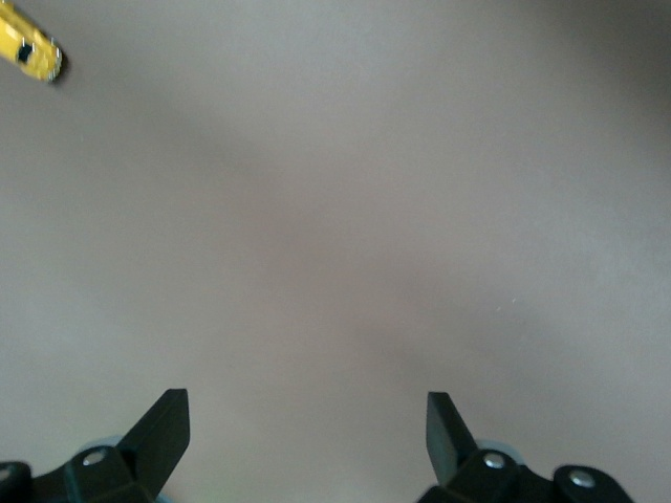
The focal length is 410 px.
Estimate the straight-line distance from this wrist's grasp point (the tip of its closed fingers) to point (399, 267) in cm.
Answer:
32.5

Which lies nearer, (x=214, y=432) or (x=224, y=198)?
(x=224, y=198)

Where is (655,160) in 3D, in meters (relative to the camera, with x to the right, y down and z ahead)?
(0.320, -0.093, 0.404)

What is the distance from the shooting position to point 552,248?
44.2 centimetres

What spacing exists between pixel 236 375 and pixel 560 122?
492 mm

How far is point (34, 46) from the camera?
1.492 feet

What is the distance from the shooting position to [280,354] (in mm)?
531

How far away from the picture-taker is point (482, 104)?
0.42m

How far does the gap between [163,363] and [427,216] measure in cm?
41.0

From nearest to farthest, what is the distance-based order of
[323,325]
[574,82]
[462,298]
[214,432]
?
1. [574,82]
2. [462,298]
3. [323,325]
4. [214,432]

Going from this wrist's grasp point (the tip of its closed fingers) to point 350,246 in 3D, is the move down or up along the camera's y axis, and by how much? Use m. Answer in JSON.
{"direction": "up", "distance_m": 0.067}

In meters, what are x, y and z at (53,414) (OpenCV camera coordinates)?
(-0.440, 0.250, 0.622)

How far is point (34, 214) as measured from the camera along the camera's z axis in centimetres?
53.4

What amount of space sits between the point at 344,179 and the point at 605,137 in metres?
0.27

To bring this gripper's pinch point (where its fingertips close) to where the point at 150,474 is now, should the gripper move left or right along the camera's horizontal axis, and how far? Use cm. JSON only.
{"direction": "left", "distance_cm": 4.6}

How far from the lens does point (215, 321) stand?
0.53 meters

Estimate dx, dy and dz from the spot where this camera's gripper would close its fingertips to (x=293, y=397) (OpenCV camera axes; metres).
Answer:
(-0.050, 0.135, 0.382)

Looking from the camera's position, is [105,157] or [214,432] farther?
[214,432]

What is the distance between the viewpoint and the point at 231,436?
1.899ft

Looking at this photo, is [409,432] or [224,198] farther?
[409,432]

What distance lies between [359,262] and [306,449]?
0.931 ft

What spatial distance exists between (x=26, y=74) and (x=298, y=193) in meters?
0.36

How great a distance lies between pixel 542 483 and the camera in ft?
0.34

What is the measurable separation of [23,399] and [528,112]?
0.81 meters

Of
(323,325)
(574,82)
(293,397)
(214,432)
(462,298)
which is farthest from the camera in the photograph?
(214,432)

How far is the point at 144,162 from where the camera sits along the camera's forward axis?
1.611 feet

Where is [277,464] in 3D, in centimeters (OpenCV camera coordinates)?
(-8.7, 30.4, 57.9)
